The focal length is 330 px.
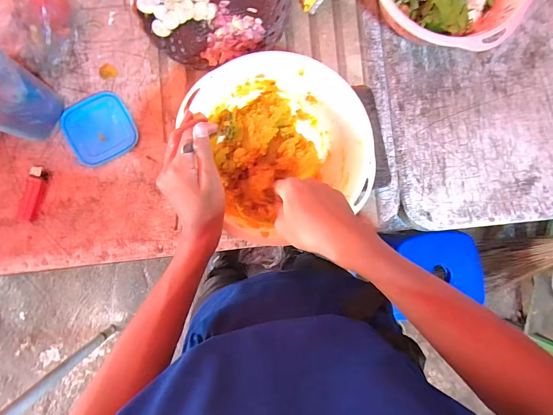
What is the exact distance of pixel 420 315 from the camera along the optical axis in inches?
11.71

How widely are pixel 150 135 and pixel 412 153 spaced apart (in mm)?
433

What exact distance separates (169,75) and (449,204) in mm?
511

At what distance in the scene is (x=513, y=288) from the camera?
1484 mm

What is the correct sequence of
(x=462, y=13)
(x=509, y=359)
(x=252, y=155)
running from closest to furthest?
(x=509, y=359), (x=252, y=155), (x=462, y=13)

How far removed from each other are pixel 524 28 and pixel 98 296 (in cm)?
151.1

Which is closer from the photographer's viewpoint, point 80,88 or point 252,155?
point 252,155

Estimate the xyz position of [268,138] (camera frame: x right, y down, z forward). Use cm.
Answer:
(-1.2, -9.9, 47.3)

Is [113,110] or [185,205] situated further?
[113,110]

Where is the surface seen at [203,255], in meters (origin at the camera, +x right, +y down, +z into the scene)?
(-0.083, 0.055, 0.377)

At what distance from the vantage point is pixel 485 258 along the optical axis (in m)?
1.248

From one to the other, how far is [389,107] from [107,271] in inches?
47.92

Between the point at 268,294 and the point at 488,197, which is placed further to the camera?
the point at 488,197

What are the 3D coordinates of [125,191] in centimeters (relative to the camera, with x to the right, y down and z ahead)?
(-23.8, -2.6, 52.1)

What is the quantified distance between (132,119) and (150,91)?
55 mm

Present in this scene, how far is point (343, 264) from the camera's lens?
0.996 feet

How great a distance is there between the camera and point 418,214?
1.822ft

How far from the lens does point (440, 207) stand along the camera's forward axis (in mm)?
558

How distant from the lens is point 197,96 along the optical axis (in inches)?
16.85

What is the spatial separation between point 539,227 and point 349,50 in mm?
1334

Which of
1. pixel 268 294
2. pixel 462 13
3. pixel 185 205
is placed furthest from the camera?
pixel 462 13

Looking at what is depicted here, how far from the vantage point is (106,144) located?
1.705 ft

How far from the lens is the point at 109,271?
1.313 meters
